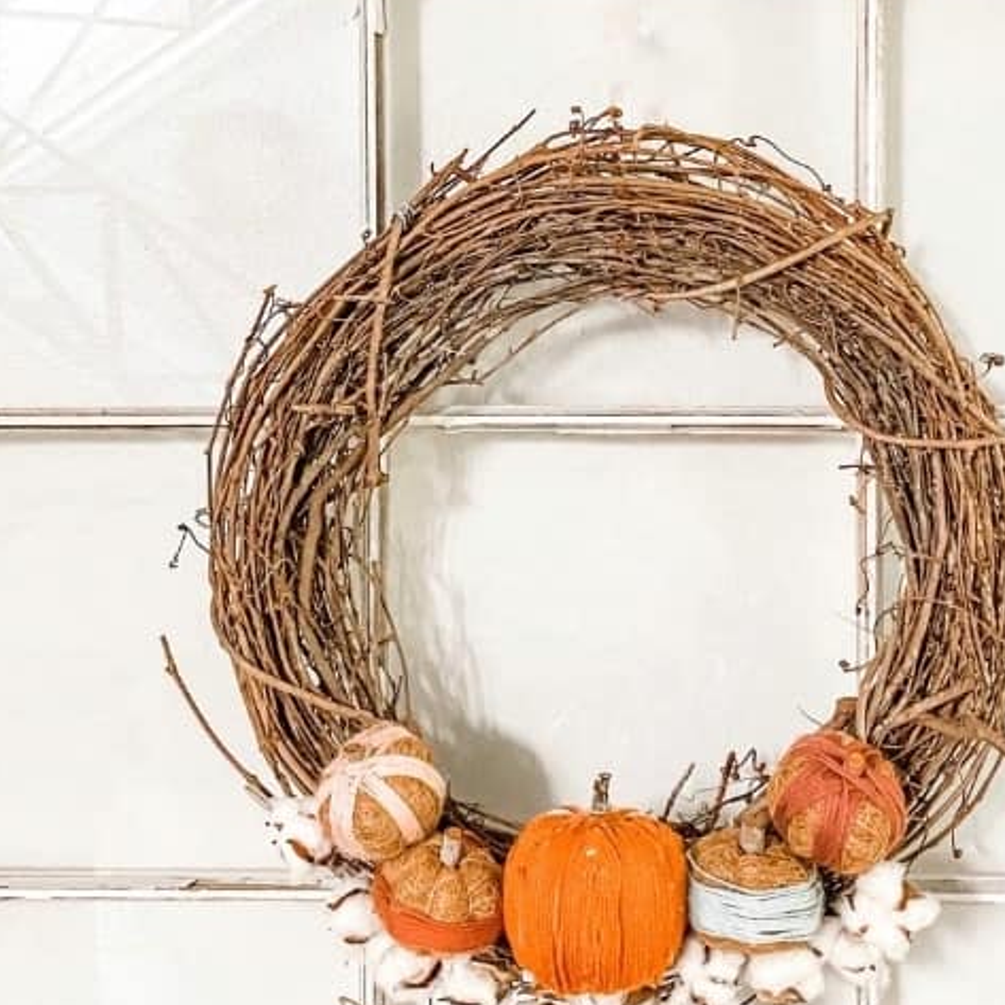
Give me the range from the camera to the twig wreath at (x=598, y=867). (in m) 1.26 metres
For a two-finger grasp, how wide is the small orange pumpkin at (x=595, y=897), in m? 0.09 metres
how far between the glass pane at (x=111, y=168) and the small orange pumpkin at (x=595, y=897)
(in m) 0.46 metres
